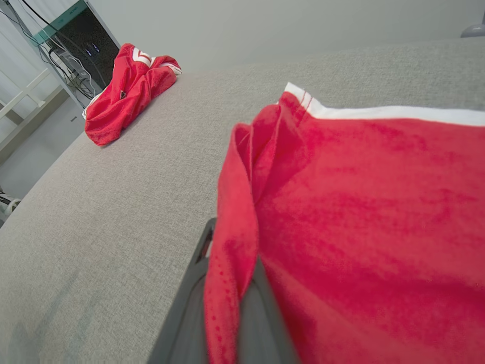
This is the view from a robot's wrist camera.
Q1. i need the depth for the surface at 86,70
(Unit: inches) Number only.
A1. 49.5

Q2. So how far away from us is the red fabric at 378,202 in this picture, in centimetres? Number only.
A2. 13.7

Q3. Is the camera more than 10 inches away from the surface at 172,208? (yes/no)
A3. No

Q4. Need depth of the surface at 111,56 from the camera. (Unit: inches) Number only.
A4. 50.1

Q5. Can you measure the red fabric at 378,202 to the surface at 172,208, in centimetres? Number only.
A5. 15.8

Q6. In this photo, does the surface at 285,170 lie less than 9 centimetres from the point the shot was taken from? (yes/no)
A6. No

